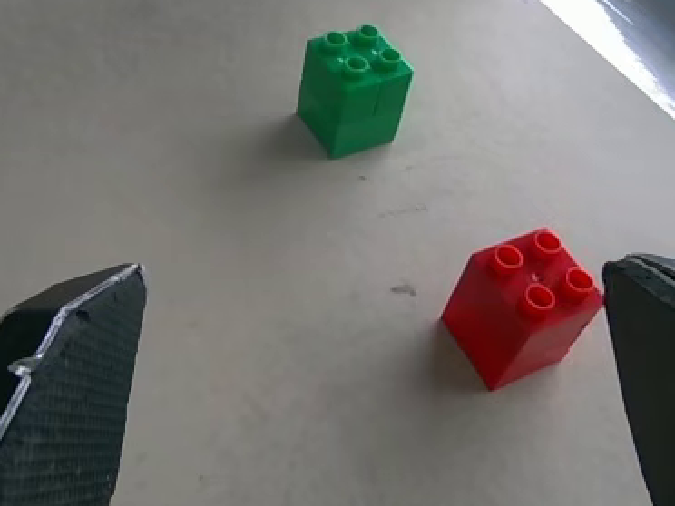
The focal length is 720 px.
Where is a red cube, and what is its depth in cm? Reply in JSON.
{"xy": [521, 303], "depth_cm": 20.2}
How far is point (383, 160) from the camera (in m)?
0.28
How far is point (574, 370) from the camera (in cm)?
22.8
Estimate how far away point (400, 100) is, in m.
0.28
